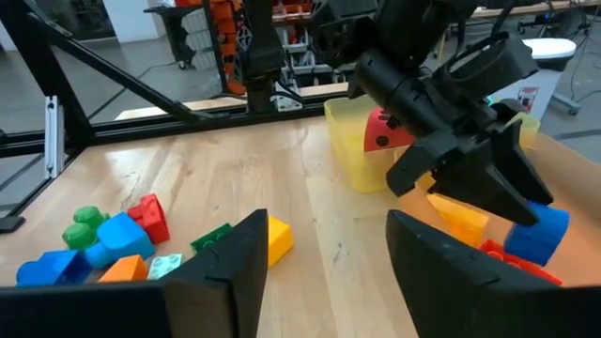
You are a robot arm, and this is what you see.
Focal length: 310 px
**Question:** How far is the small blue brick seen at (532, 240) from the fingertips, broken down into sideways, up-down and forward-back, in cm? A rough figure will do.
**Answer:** Head 18 centimeters right, 9 centimeters down and 12 centimeters forward.

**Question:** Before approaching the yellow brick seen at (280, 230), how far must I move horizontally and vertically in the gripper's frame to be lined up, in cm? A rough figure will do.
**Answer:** To center the yellow brick seen at (280, 230) on the tool axis, the gripper moves 3 centimeters left and 12 centimeters down.

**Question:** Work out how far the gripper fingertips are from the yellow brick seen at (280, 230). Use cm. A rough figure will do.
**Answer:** 22 centimeters.

